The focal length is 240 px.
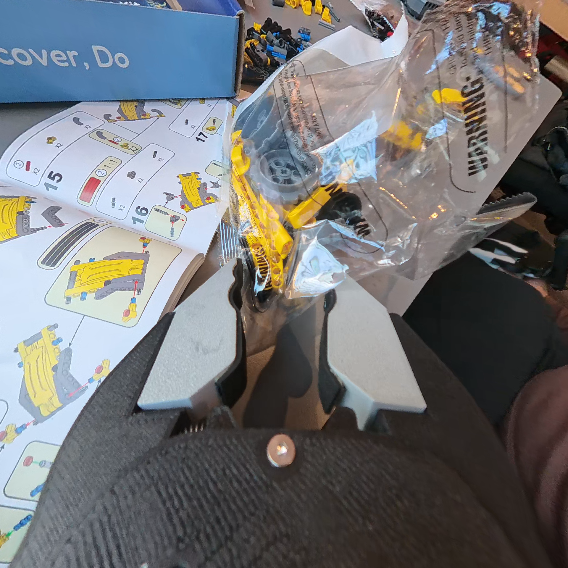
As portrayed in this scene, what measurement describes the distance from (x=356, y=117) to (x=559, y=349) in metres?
0.32

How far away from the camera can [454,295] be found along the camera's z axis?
0.30 m

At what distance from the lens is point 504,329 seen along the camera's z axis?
265 millimetres

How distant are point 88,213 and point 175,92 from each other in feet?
0.43

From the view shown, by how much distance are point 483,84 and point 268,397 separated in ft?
0.57

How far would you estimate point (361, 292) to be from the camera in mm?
104

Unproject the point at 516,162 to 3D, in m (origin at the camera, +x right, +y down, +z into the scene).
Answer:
(0.793, -0.414, 0.815)

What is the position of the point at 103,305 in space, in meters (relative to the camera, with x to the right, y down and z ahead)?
(-0.082, 0.010, 0.108)

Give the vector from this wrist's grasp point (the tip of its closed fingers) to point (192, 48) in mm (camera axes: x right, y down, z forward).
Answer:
(-68, -159, 24)

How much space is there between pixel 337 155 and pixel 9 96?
21.6cm

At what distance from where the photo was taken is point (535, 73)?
0.317 feet

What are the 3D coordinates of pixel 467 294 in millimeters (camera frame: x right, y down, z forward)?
(230, 13, 298)

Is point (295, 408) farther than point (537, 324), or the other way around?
point (537, 324)

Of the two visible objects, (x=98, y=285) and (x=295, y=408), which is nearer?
(x=98, y=285)

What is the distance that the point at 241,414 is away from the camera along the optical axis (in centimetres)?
12.8

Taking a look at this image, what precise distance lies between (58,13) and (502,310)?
1.481 ft

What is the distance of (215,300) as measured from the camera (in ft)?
0.32

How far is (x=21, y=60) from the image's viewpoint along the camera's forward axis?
5.65 inches

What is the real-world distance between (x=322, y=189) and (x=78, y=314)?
12.3 cm

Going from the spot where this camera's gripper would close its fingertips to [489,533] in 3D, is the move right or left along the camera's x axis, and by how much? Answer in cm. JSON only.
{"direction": "right", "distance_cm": 3.5}

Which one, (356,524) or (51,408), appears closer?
(356,524)

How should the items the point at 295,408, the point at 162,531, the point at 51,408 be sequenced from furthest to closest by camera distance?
the point at 295,408 → the point at 51,408 → the point at 162,531

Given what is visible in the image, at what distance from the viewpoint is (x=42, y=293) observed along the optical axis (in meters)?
0.10

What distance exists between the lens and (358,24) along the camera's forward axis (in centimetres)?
36.3

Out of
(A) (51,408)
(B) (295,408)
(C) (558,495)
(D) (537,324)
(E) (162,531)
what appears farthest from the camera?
(D) (537,324)

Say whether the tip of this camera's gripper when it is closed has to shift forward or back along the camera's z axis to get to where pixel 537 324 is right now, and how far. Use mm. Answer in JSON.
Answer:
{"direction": "forward", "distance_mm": 111}

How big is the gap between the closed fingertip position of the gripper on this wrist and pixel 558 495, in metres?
0.25
